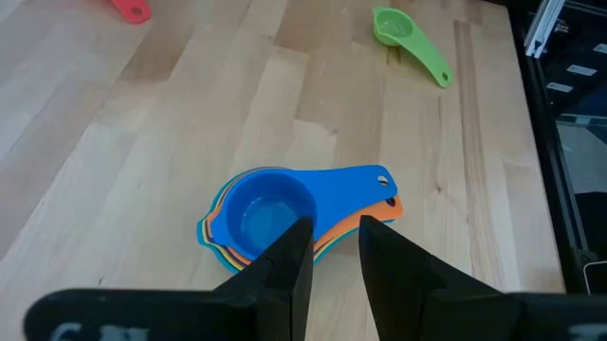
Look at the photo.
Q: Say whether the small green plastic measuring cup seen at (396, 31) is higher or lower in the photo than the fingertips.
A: higher
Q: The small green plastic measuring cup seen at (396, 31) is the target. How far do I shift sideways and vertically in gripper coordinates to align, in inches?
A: right by 4.1 / up by 3.7
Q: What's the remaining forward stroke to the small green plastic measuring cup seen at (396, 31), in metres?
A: 0.329
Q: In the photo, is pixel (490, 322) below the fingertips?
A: yes
